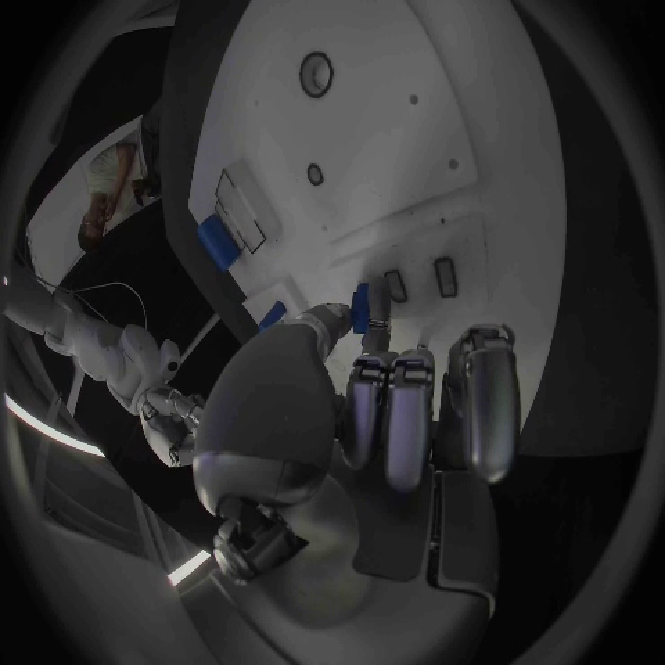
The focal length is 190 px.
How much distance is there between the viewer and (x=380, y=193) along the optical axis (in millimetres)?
97

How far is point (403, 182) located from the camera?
8.6cm

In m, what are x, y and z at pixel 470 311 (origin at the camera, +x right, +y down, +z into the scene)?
(0.091, -0.012, 0.106)

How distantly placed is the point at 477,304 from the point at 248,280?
28.9cm

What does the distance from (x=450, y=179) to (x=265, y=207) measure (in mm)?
152

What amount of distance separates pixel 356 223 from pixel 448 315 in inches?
3.24

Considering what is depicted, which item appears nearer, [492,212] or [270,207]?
[492,212]

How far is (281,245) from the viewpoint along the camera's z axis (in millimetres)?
186

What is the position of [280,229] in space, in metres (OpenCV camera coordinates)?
(-0.054, -0.082, 0.171)

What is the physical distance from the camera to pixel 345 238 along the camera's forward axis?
14.1 centimetres

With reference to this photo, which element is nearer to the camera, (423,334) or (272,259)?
(423,334)

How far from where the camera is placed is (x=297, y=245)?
17.4 cm

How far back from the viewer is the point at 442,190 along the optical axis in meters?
0.077

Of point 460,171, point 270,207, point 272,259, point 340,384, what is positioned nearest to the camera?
point 460,171

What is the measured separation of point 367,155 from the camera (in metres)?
0.086

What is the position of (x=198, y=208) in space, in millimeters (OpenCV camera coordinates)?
(-209, -153, 220)

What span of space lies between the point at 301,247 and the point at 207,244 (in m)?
0.139

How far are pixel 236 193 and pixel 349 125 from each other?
116 mm

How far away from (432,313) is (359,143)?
10.3 centimetres

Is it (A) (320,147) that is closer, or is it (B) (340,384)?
(A) (320,147)

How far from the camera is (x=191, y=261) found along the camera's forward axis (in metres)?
0.416

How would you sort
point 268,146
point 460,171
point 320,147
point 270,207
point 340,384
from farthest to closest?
point 340,384 → point 270,207 → point 268,146 → point 320,147 → point 460,171

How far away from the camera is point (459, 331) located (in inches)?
5.16
